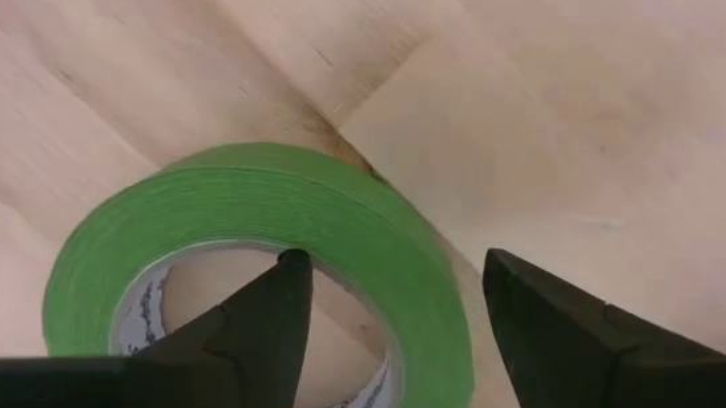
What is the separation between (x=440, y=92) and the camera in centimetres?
11.2

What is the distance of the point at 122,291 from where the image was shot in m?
0.113

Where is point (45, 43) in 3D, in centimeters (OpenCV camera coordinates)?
(-8.4, -4.3, 11.2)

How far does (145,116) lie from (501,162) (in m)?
0.099

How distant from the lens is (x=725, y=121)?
11.2 cm

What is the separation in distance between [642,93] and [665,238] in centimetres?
4.3

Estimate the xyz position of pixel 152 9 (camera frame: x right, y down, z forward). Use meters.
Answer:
(-0.054, -0.050, 0.108)

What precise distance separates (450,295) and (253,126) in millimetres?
69

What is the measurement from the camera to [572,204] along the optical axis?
12.1 centimetres

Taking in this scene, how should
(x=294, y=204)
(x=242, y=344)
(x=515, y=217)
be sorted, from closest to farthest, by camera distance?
(x=242, y=344) → (x=294, y=204) → (x=515, y=217)

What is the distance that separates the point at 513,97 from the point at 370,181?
1.72 inches

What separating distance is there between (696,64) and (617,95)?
0.065ft

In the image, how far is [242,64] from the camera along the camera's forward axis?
0.112 metres

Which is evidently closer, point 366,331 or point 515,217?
point 515,217

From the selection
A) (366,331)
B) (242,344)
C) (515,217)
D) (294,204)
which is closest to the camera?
(242,344)

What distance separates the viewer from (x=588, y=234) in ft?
0.407

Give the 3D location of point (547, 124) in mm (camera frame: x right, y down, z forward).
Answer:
(49, -21, 114)

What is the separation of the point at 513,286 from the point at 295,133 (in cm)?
6.7

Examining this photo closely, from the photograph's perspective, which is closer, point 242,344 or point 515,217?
point 242,344

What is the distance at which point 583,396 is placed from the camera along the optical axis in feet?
0.224

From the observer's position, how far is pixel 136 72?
114 mm

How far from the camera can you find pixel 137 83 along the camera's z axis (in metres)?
0.114
